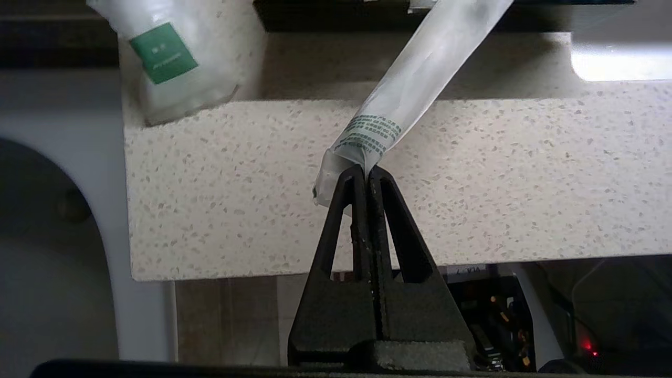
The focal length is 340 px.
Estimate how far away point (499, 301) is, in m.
0.911
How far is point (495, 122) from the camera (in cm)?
24.4
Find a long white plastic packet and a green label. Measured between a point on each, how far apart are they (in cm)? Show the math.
Long white plastic packet: pixel (420, 69), depth ≈ 14.1 cm
Green label: pixel (168, 58), depth ≈ 20.2 cm
Difference across the image ≈ 13.8 cm
Depth difference = 20.2 − 14.1 = 6.1 cm
Total distance = √(difference across the image² + depth difference²) = √(13.8² + 6.1²) = 15.1 cm
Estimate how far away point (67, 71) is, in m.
0.452
